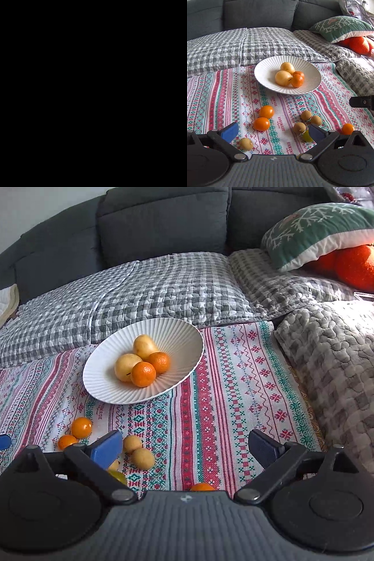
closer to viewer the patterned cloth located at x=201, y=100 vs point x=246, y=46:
The patterned cloth located at x=201, y=100.
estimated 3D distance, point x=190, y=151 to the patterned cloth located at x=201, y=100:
29.1 cm.
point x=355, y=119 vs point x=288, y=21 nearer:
Point x=355, y=119.
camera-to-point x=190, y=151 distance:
4.9 cm.
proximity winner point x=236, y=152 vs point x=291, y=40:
Point x=236, y=152.
